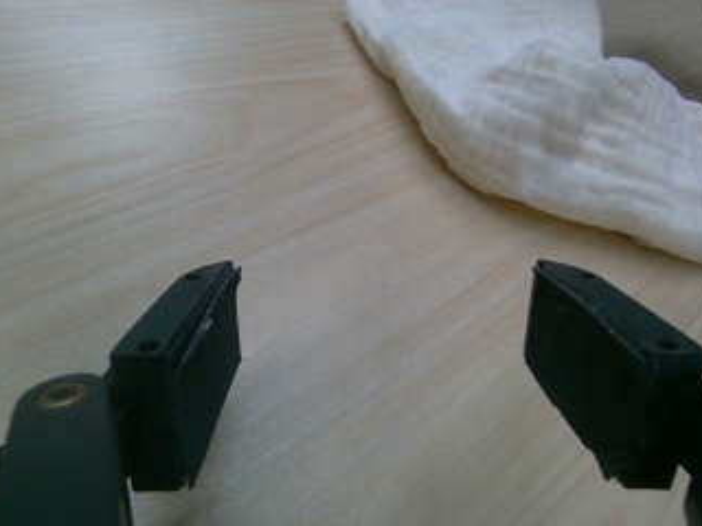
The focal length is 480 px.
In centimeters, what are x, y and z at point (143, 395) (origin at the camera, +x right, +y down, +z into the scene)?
(-2.8, 1.8, 6.4)

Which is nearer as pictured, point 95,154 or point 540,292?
point 540,292

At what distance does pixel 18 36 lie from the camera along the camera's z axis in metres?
0.177

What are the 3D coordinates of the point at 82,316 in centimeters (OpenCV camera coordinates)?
(-7.2, 1.4, 12.5)

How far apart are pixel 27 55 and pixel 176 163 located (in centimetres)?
7.3

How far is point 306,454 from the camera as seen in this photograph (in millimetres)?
123

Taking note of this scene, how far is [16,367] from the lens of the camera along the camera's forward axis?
4.48 inches

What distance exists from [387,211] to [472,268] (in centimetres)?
3.8

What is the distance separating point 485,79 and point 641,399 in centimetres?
16.8

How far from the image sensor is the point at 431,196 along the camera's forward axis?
0.193 meters

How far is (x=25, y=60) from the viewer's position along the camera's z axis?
171 mm

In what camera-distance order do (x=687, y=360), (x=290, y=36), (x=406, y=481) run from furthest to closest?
(x=290, y=36) > (x=406, y=481) > (x=687, y=360)

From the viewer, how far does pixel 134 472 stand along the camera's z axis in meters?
0.067

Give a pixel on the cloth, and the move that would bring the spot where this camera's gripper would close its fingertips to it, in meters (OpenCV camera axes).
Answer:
(584, 141), offset (0.088, -0.057, 0.080)

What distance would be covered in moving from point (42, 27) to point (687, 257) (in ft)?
0.940

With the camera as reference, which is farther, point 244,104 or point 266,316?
point 244,104

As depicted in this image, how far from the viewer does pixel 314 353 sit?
14.0 centimetres

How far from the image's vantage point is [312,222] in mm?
168
